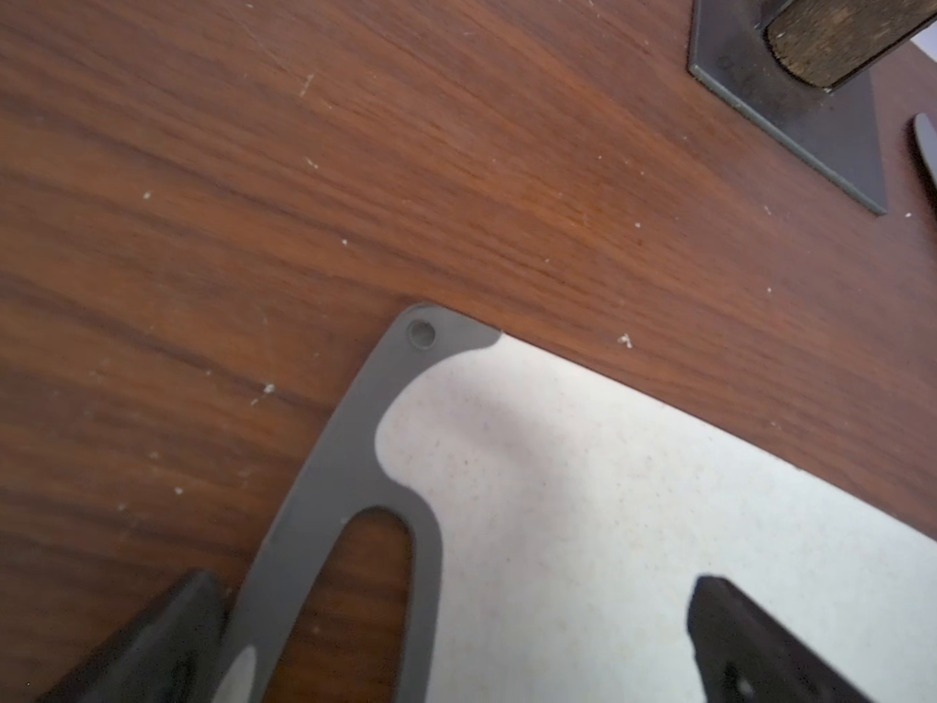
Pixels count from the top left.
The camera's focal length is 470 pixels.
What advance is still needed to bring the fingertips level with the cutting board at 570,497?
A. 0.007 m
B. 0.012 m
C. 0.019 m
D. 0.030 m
D
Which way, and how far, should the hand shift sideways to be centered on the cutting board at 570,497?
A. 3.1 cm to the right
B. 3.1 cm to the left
A
